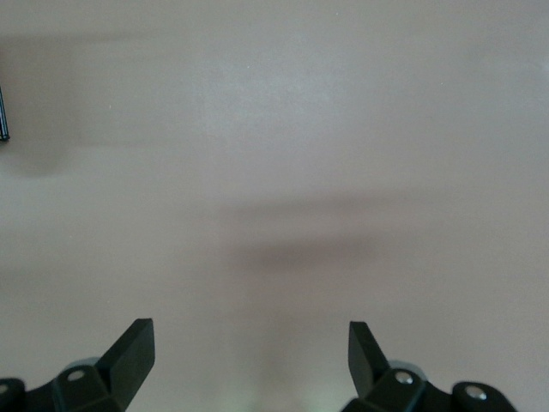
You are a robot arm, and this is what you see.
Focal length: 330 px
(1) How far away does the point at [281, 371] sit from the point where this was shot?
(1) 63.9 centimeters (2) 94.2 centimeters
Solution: (1) 63.9 centimeters
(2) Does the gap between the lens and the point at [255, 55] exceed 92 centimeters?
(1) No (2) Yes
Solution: (1) No
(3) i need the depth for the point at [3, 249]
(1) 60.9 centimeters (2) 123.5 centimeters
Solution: (1) 60.9 centimeters
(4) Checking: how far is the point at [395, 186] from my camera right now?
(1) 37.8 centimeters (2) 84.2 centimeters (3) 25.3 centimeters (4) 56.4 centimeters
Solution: (4) 56.4 centimeters
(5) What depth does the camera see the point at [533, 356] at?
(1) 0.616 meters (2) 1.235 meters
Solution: (1) 0.616 meters
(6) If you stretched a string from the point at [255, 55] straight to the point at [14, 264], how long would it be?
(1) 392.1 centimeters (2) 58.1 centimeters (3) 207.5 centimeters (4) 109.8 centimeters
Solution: (2) 58.1 centimeters
